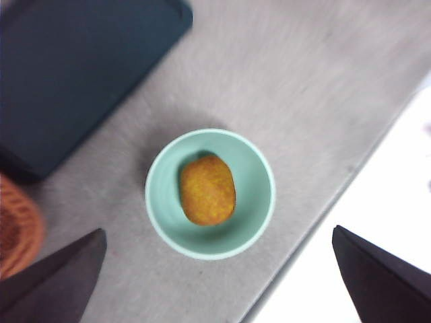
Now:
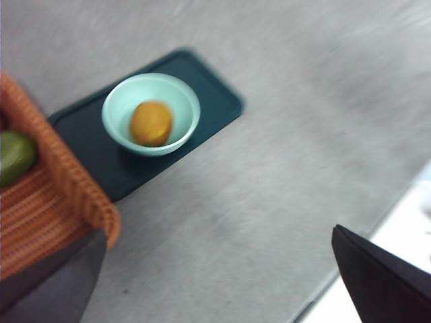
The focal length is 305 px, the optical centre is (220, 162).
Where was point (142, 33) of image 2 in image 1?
out of view
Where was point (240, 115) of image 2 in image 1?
[188, 31]
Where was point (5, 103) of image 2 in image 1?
out of view
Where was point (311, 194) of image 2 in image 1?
[289, 129]
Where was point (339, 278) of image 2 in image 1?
[324, 224]
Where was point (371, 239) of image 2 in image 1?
[362, 173]
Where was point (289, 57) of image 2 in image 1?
out of view
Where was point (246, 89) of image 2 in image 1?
out of view
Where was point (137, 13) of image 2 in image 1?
out of view
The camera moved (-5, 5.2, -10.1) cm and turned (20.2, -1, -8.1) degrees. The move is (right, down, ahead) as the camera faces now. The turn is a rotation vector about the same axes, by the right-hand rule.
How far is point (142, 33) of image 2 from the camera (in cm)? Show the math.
In image 1: out of view, so can't triangulate
Estimated depth ≈ 54.6 cm
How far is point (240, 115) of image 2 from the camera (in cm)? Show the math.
In image 1: (188, 31)
Lens distortion: small
Corrected for the turn = (188, 31) rotated by (-20.2, 1, 8.1) degrees = (206, 143)
Disparity in x = 206 - 240 = -34 px
Pixels from centre = 206 - 220 = -14 px
Depth = (focal length · move right - pixels from centre · move ahead) / disparity = (305 · (-5) - (-14) · (-10.1)) / (-34) = (-1525 - 141.4) / (-34) = -1666.4 / (-34) = 49.0 cm
